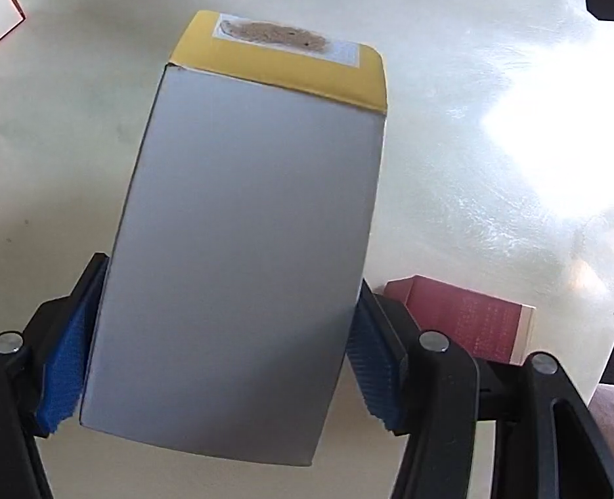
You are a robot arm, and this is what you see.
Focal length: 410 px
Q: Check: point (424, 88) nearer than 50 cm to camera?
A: Yes.
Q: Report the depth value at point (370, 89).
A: 10.2 cm.
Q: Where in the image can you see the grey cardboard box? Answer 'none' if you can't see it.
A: (247, 230)
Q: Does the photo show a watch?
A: No.
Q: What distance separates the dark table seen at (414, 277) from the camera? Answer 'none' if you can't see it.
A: none
